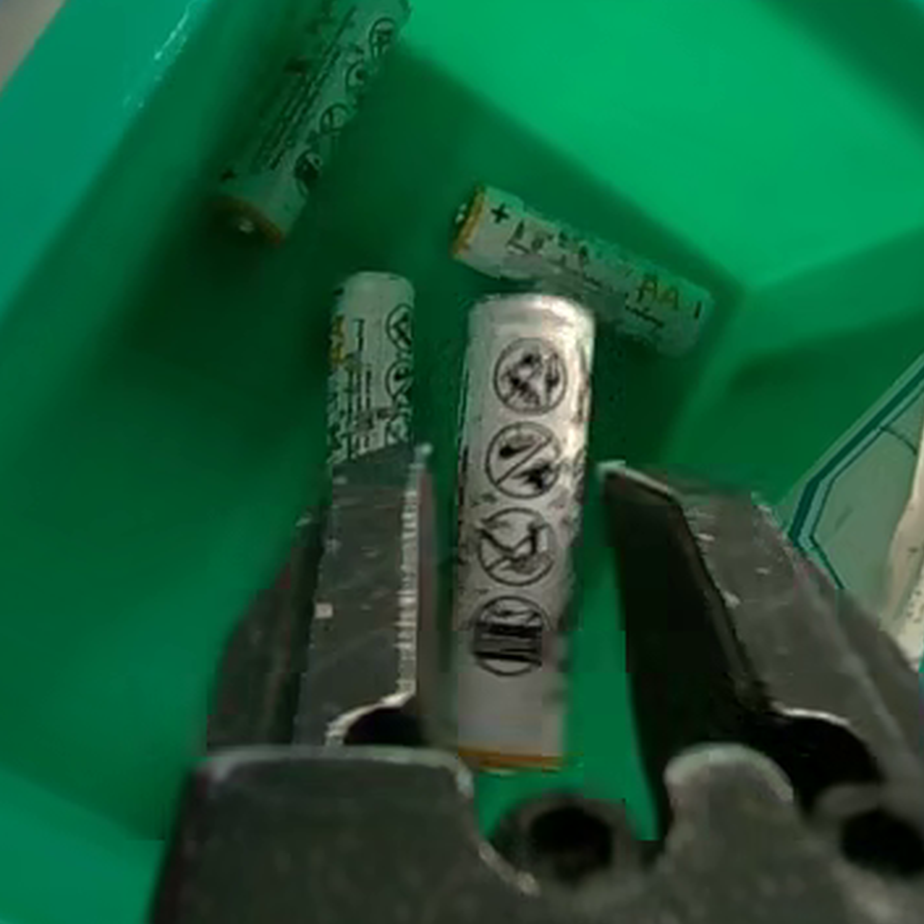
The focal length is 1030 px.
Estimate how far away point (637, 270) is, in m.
0.193
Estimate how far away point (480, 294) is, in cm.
19.3
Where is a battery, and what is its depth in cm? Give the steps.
Location: (519, 522)
Edge pixels: (499, 769), (533, 291)
Span in pixels = sqrt((533 - 499)^2 + (769 - 291)^2) = 479 px
Actual span: about 5.6 cm
Depth = focal length * actual span / span in pixels = 1030 * 5.6 / 479 = 12.0 cm
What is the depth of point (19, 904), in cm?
10.2
